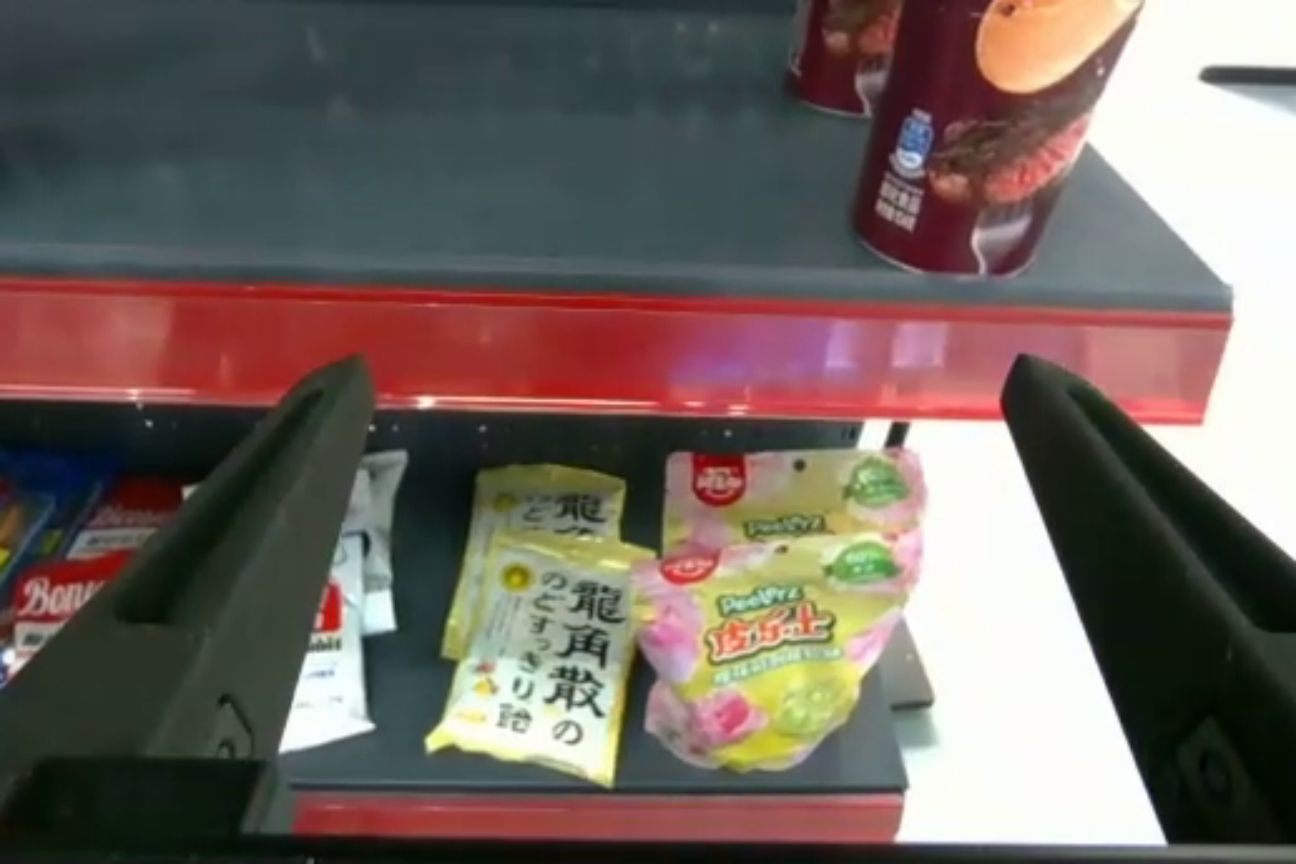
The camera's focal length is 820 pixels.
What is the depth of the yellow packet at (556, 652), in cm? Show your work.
Actual size ≈ 11.8 cm
Opposite edges: (474, 637), (629, 667)
Apparent size = sqrt((629 - 474)^2 + (667 - 637)^2) = 158 px
Distance = focal length * actual size / apparent size = 820 * 11.8 / 158 = 61.2 cm
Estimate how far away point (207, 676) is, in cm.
7.5
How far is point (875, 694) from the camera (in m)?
0.649
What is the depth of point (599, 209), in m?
0.290
